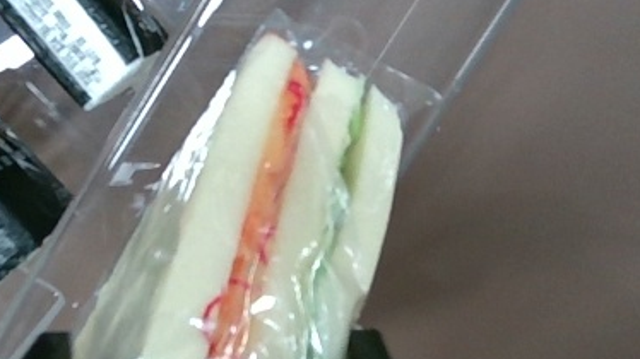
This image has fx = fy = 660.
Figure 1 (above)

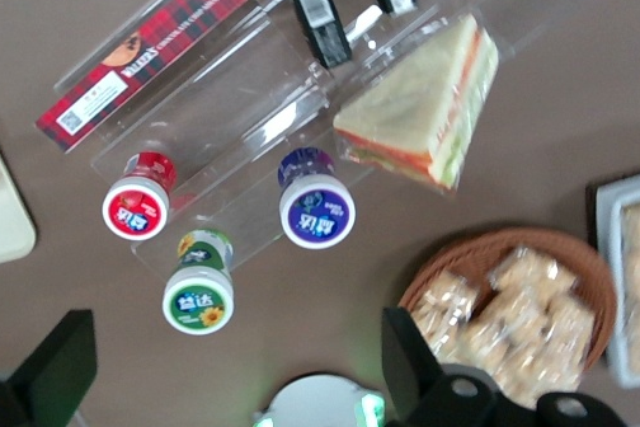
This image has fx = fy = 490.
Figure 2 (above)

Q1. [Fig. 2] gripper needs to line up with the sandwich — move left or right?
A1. right

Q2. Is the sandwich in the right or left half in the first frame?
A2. left

